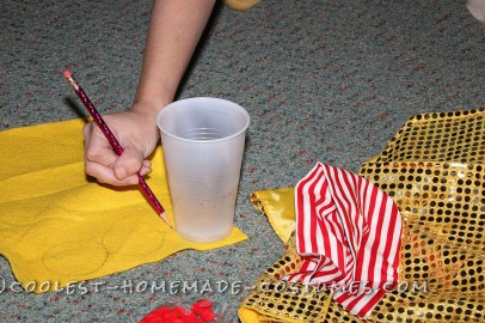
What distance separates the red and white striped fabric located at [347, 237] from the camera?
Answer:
It's about 0.995 m away.
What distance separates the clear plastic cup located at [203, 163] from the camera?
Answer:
It's about 0.989 m away.
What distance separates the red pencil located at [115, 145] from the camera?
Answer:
It's about 1.016 m away.
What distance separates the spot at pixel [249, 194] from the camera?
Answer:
It's about 1.130 m away.
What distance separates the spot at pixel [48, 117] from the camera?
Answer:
It's about 1.249 m away.
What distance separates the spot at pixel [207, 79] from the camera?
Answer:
It's about 1.341 m away.
